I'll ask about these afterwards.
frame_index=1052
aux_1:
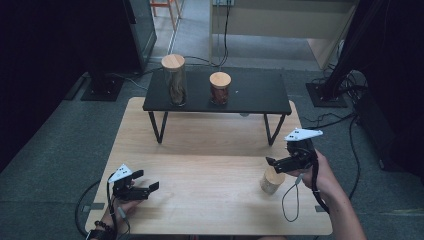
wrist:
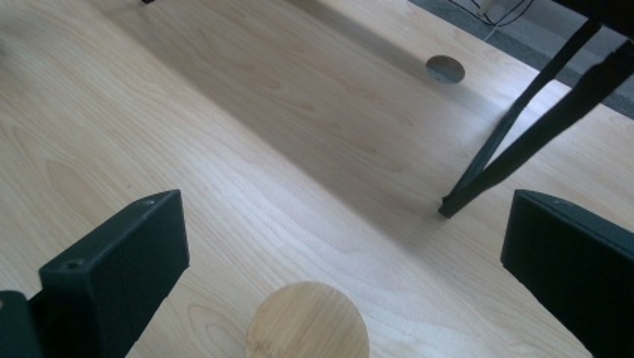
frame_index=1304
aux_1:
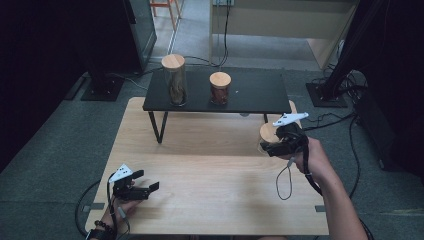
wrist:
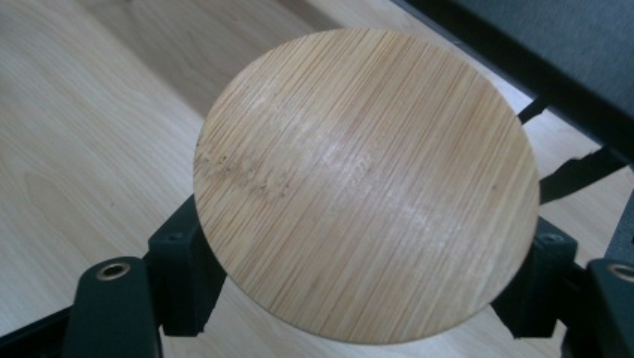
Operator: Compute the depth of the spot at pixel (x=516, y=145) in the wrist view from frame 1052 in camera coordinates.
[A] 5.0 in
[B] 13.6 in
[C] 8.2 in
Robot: C
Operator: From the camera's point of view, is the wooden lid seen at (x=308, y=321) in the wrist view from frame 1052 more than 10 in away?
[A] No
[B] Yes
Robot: A
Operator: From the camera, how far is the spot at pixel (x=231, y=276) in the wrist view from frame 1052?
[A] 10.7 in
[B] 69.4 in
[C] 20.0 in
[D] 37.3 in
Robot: A
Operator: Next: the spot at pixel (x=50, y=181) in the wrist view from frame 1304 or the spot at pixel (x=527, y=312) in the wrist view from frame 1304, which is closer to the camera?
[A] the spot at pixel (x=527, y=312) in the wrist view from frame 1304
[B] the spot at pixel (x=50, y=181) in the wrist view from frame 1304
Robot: A
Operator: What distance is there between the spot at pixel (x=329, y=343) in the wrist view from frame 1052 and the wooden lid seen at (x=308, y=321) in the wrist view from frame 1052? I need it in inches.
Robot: 0.6 in.
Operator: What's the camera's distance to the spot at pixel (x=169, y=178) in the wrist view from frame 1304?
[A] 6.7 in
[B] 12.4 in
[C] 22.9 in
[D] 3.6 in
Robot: B
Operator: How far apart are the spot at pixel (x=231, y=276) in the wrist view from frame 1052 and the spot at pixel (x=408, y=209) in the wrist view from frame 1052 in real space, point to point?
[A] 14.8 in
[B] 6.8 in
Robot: B
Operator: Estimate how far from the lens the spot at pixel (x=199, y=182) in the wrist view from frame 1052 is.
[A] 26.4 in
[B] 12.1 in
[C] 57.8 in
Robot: B
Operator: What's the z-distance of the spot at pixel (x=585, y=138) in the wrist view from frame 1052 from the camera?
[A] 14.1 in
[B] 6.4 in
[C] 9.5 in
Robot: A
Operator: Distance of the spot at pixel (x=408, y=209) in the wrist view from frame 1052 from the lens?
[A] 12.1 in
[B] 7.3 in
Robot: A
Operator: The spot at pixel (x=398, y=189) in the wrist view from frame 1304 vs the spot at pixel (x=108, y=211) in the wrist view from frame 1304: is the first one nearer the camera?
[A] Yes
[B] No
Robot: A
